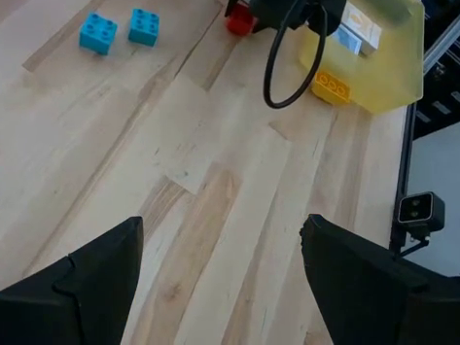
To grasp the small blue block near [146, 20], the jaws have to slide left.
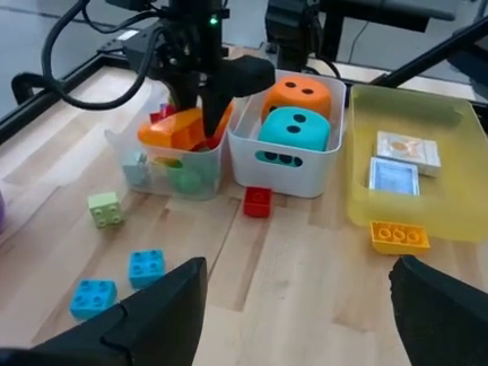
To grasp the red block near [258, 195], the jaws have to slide left.
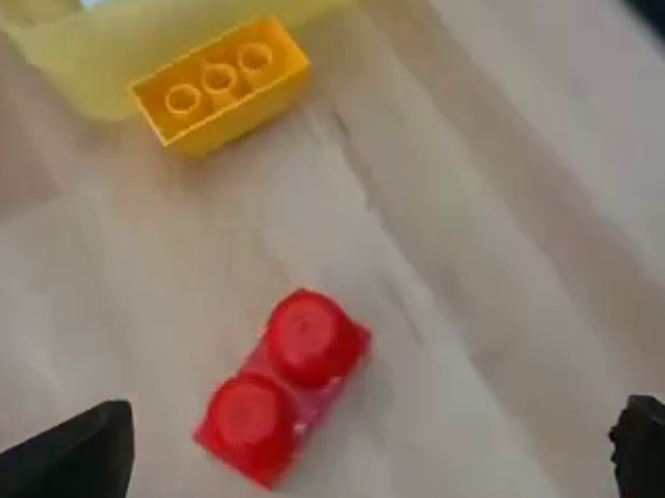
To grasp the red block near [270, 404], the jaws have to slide left.
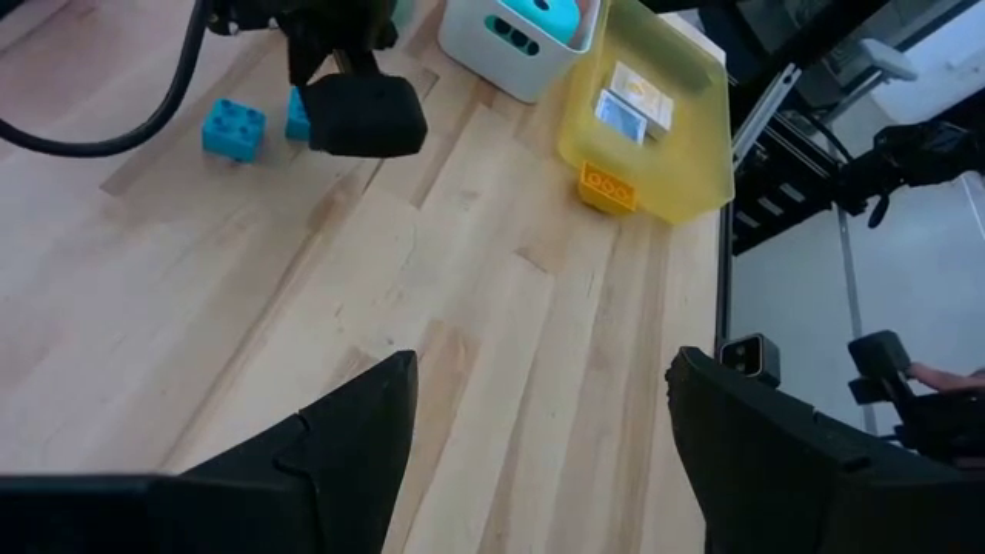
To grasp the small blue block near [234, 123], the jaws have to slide left.
